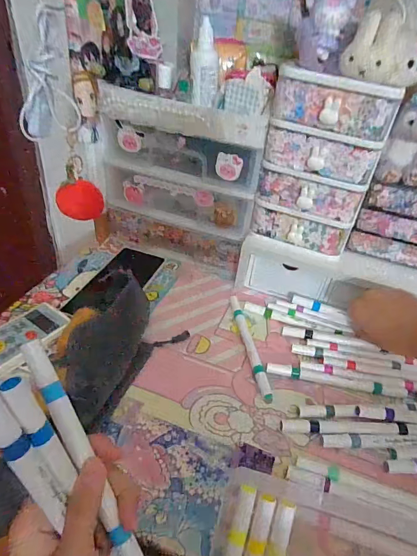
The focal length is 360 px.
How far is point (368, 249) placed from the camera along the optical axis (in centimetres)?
49.1

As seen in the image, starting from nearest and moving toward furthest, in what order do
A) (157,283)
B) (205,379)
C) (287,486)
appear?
1. (287,486)
2. (205,379)
3. (157,283)

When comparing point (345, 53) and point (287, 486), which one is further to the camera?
point (345, 53)

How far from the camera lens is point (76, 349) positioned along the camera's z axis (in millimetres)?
397

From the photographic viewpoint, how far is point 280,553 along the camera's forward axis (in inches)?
9.59

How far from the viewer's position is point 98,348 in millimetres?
406

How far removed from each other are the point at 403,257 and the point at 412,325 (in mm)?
153

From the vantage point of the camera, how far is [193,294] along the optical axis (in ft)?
1.730

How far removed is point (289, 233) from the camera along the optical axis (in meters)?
0.484

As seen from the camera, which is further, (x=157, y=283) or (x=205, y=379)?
(x=157, y=283)

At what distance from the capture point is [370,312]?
0.408m

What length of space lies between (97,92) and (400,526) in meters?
0.574

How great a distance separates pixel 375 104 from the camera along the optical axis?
37.5 centimetres

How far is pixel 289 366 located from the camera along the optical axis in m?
0.418

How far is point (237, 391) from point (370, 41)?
382mm

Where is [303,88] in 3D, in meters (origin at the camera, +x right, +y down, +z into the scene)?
(0.101, -0.201, 0.388)

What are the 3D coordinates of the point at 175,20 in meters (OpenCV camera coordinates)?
(-0.042, -0.339, 0.495)

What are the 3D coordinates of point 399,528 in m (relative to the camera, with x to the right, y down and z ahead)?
(0.162, 0.213, 0.288)

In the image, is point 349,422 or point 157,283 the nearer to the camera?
point 349,422

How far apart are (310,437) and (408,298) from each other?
0.585 feet

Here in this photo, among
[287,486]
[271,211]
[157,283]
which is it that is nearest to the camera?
[287,486]

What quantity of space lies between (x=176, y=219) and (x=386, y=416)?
37.6cm

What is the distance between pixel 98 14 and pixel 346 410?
1.746 ft
